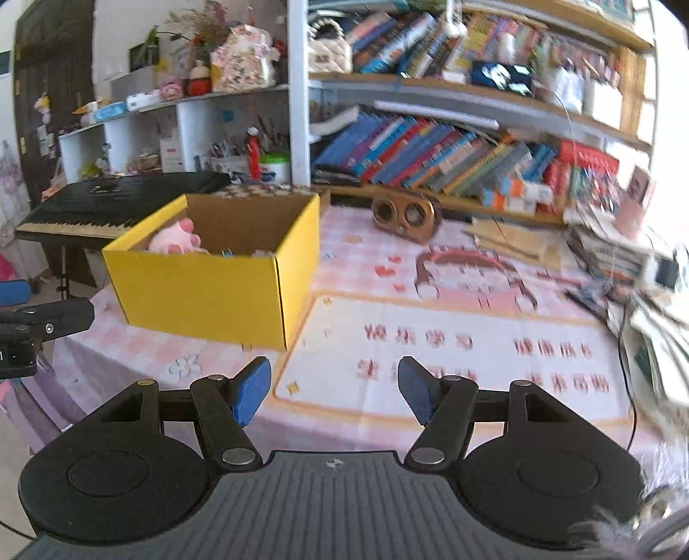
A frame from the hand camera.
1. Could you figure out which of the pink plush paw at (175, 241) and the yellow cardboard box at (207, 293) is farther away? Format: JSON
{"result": "pink plush paw"}
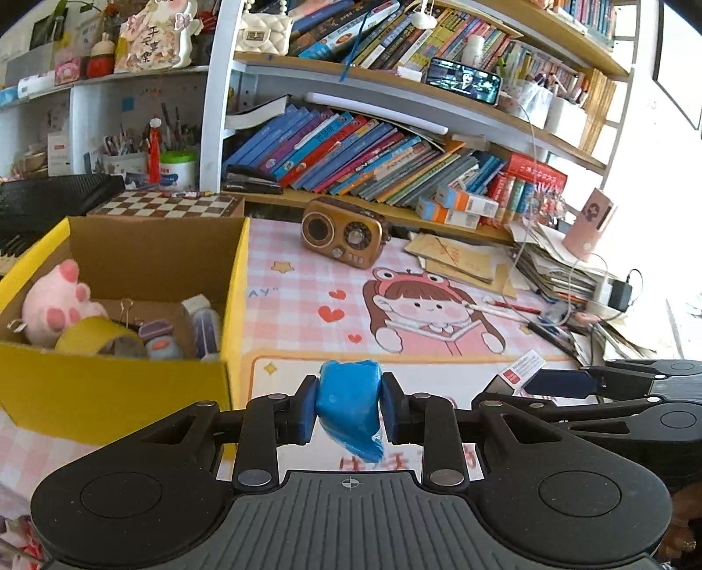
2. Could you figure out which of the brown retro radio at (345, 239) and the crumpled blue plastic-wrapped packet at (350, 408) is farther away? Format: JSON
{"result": "brown retro radio"}
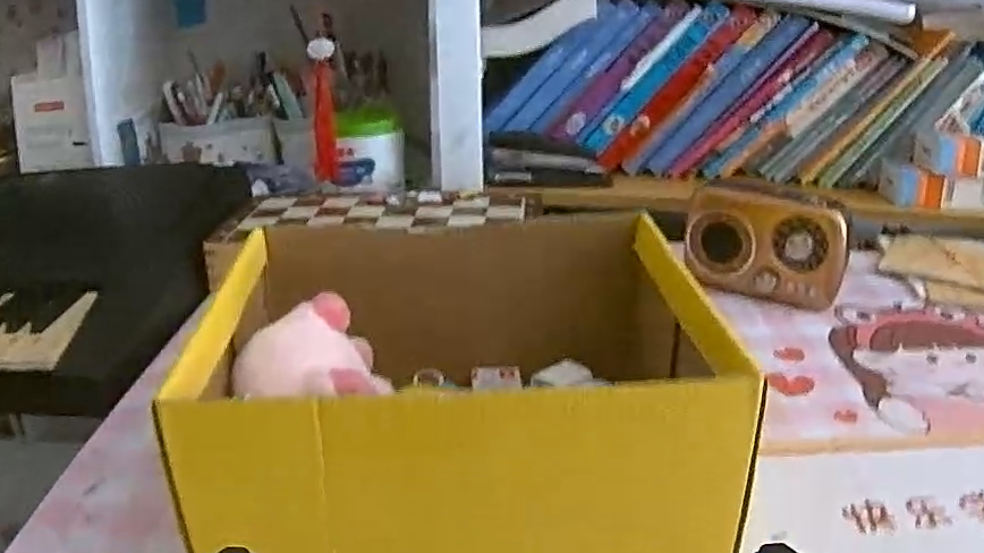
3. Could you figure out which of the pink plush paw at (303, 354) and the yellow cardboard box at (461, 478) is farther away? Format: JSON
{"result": "pink plush paw"}
